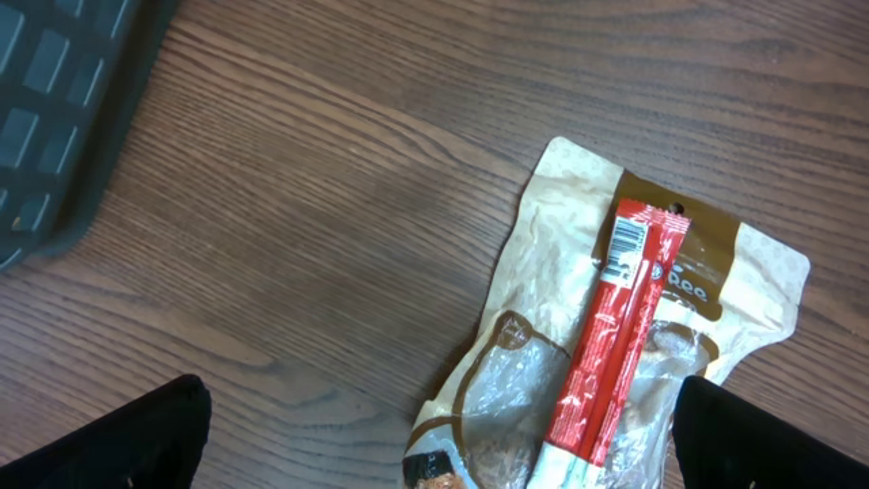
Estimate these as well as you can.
Prompt: sideways offset the red stick pack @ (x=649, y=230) vs gripper
A rough figure will do.
Response: Close to 10 centimeters right.

Prompt: Is the packet @ (x=725, y=313) to your left, gripper-wise?
Response: No

Prompt: Report the distance the red stick pack lies ahead of the fingertips along the gripper's heading. A rough figure will do.
Response: Close to 13 centimeters.

